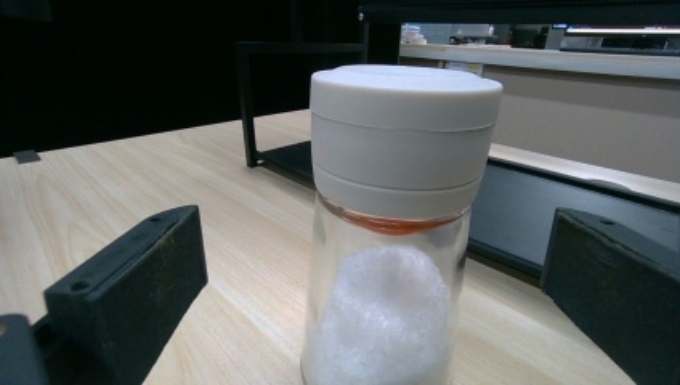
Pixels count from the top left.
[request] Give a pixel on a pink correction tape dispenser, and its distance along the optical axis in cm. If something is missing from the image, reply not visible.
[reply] not visible
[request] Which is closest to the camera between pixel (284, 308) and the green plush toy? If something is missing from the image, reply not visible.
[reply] not visible
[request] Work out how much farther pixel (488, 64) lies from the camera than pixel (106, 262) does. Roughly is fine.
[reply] 156 centimetres, approximately.
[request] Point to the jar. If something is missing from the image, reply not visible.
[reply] (396, 233)
